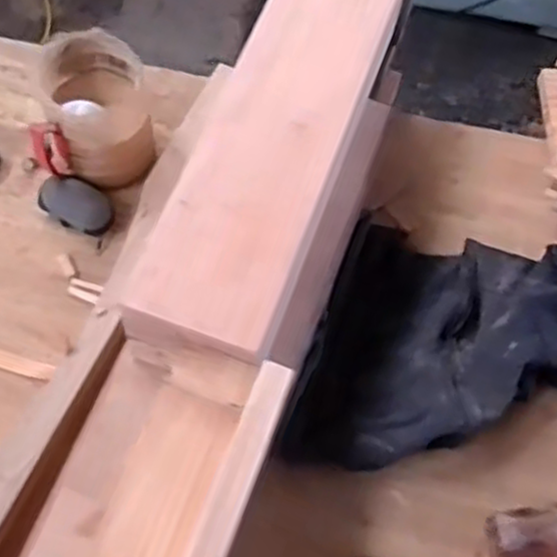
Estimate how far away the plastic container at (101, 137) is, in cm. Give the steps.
Edge pixels: (107, 71), (107, 190)
Real span ≈ 13.4 cm
Apparent span = 190 − 71 = 119 px
Focal length ≈ 750 px
Depth = focal length × real span ÷ apparent span = 750 × 13.4 ÷ 119 = 84.5 cm
